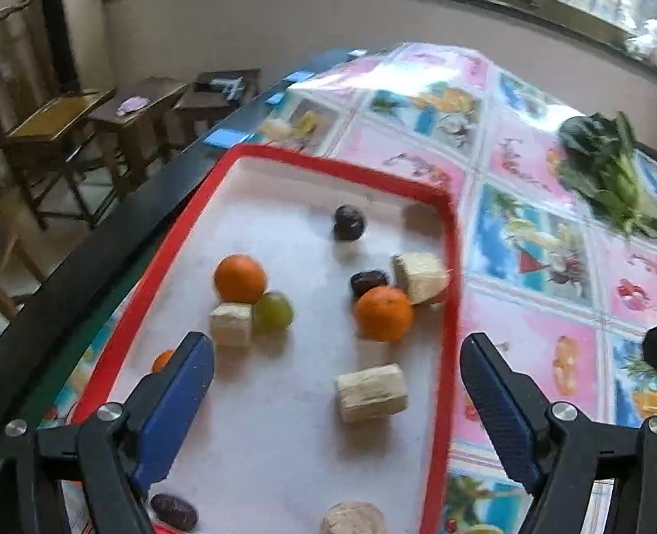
Query: Please verify whether the lens is less than 60 cm from point (x=591, y=267). Reply YES or NO.
Result: YES.
Query: Please verify whether the lens is less than 60 cm from point (x=131, y=21). Reply YES or NO.
Result: NO.
Query: Please verify whether the lens is less than 40 cm from point (x=618, y=374). Reply YES or NO.
Result: YES.
Query: Please verify whether the lens is less than 10 cm from point (x=588, y=321). Reply YES or NO.
Result: NO.
Query: Please verify whether the lens is less than 40 cm from point (x=518, y=55). Reply YES or NO.
Result: NO.
